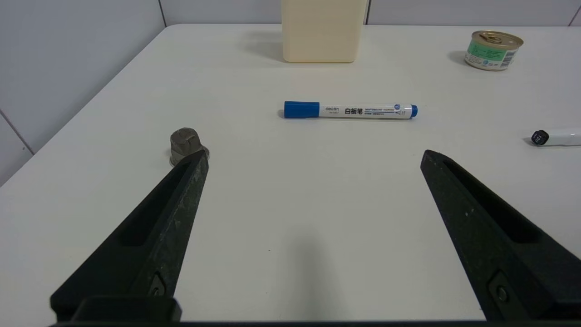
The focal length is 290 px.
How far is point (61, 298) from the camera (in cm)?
6.2
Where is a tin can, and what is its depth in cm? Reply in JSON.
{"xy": [493, 48], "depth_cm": 40.1}
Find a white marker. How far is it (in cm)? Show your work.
Location: (299, 109)
Edge pixels: (284, 109), (417, 111)
Size in the image = √((417 − 284)² + (111 − 109)²) = 133 px
Actual size ≈ 14.4 cm
Distance = focal length × actual size / size in the image = 290 × 14.4 / 133 = 31.4 cm
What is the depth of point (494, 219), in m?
0.087
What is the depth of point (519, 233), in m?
0.081
